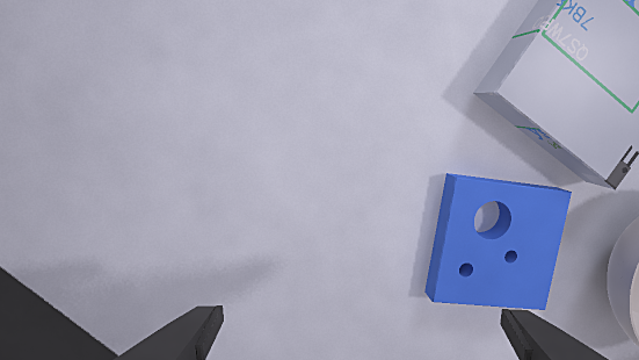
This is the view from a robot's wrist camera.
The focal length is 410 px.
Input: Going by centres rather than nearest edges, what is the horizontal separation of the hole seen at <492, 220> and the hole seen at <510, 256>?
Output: roughly 2.3 cm
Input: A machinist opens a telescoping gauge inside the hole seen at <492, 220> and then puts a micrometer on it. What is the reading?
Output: roughly 2.0 cm
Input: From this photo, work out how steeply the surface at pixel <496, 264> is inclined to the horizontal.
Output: roughly 0 degrees
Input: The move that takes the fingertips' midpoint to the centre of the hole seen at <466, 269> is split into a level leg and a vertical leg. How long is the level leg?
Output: roughly 7.1 cm
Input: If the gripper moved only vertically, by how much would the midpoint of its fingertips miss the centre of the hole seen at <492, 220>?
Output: roughly 8.1 cm
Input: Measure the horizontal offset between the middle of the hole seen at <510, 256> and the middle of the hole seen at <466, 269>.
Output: roughly 2.5 cm
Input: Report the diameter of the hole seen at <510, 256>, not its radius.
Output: roughly 0.7 cm
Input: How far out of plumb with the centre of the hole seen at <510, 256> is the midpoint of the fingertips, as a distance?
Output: roughly 9.3 cm
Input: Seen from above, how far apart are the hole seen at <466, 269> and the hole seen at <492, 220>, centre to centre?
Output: roughly 2.9 cm
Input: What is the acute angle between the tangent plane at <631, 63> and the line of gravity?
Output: roughly 90 degrees
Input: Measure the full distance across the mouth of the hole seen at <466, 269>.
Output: roughly 0.8 cm
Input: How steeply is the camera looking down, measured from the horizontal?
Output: roughly 78 degrees
